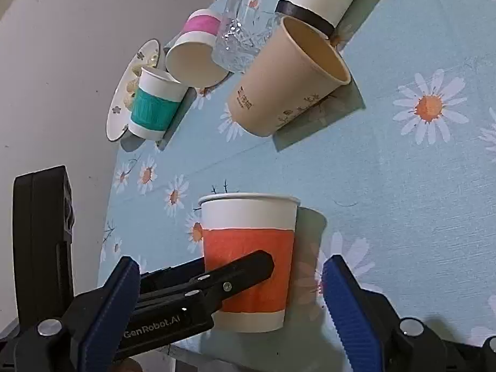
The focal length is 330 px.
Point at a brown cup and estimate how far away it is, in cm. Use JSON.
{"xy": [296, 68], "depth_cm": 21.8}
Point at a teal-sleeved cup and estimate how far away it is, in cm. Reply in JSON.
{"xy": [161, 93], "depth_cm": 42.5}
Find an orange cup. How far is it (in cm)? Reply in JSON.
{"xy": [239, 224], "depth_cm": 21.1}
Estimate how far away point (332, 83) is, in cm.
22.2
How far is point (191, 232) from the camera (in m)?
0.36
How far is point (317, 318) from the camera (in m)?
0.21
